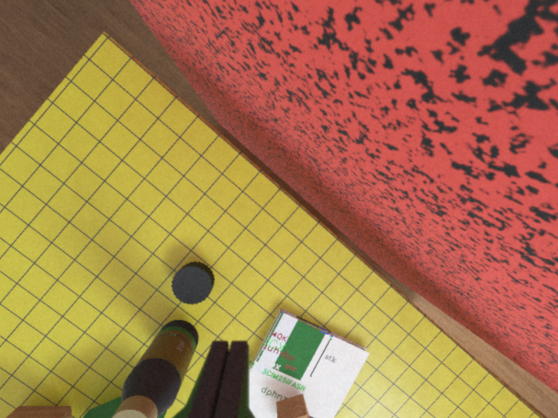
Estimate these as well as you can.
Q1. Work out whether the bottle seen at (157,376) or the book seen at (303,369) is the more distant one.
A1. the book

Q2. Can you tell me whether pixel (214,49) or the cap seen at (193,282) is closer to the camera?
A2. pixel (214,49)

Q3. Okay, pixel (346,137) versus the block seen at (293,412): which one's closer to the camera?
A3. pixel (346,137)

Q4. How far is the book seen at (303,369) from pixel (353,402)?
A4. 8.5 centimeters

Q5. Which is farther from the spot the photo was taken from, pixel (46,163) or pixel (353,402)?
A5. pixel (353,402)

